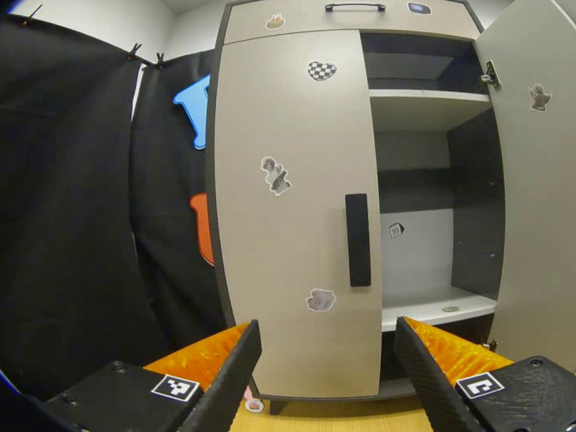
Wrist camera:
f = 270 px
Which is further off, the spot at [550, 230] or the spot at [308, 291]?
the spot at [308, 291]
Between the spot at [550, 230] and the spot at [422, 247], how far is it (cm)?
about 43 cm
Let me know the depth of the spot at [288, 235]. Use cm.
about 40 cm
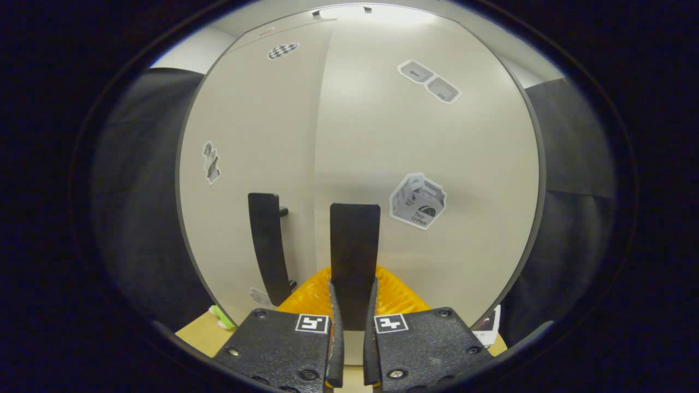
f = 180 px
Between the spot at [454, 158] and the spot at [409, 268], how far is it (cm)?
about 12 cm
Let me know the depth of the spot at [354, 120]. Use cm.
about 14 cm
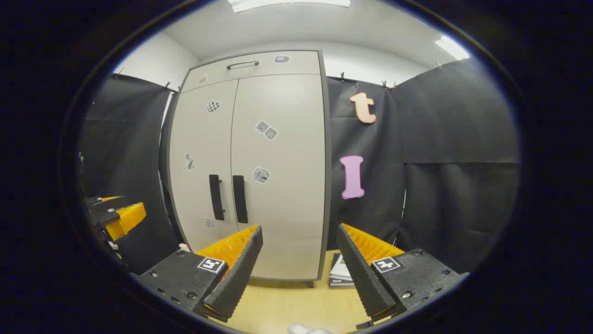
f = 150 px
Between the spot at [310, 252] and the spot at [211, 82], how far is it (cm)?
about 71 cm
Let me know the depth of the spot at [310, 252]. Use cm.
about 39 cm
